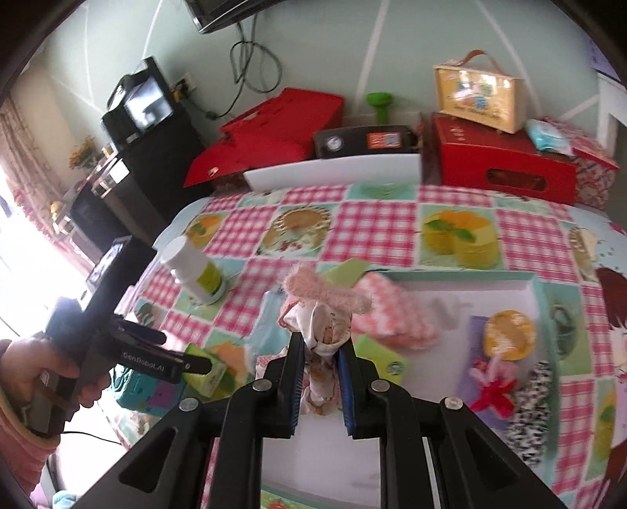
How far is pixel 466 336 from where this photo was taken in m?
0.195

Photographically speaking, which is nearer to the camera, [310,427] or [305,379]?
[305,379]

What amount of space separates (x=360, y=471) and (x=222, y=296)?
290 mm

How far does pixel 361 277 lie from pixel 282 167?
36.1 centimetres

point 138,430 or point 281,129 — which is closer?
point 138,430

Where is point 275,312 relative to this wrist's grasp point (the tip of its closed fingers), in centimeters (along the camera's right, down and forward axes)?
(-4.3, -0.1, 10.4)

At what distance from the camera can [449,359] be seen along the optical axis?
7.43 inches

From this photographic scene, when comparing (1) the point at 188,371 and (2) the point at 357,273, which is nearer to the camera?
(1) the point at 188,371

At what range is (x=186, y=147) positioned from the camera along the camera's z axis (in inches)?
26.57

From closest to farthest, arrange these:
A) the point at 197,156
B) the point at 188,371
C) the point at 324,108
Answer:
the point at 188,371 → the point at 324,108 → the point at 197,156

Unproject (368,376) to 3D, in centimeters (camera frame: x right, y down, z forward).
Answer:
(2.0, 3.9, 8.6)

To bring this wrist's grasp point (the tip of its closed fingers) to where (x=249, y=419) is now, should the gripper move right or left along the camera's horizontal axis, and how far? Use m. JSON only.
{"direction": "left", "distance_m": 0.021}

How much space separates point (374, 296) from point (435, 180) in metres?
0.350

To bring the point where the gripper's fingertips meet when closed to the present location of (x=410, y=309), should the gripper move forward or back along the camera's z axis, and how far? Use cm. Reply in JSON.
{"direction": "forward", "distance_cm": 6.9}

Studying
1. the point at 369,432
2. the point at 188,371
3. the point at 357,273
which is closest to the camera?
the point at 369,432

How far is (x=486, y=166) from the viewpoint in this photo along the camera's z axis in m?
0.335

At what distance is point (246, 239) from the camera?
403 millimetres

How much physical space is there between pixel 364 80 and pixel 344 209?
46.2cm

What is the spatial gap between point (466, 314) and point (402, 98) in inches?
23.73

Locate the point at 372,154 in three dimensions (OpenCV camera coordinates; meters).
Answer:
(0.101, -0.223, 0.395)

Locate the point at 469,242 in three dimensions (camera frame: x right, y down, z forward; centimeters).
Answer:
(19.1, -4.3, 25.9)

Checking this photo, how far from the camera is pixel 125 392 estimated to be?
0.579 feet

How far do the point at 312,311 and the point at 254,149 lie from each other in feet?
1.642

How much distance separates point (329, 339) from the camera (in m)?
0.106

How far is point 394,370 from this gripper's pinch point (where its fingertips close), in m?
0.075

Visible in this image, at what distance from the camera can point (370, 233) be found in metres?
0.318

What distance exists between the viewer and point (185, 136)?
65.7 centimetres
